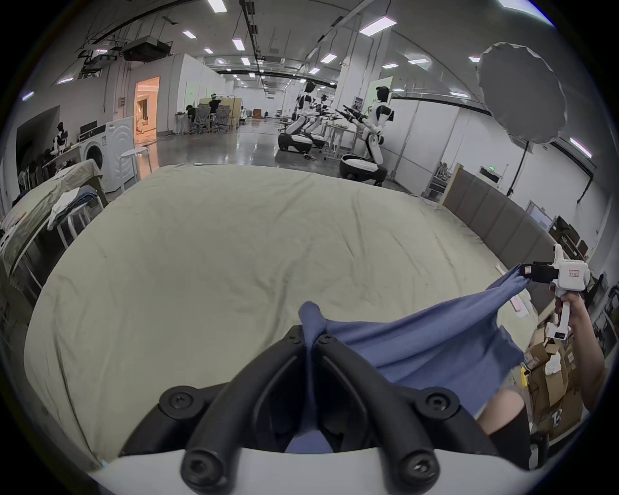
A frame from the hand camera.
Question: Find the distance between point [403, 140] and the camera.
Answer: 293.3 cm.

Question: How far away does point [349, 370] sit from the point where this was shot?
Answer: 6.9 cm.

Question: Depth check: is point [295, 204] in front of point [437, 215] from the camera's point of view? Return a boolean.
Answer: True

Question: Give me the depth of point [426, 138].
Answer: 237.4 cm.

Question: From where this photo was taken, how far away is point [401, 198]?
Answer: 100.8 cm.

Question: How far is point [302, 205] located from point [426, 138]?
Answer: 321.9 cm.

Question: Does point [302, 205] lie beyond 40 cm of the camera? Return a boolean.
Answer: True

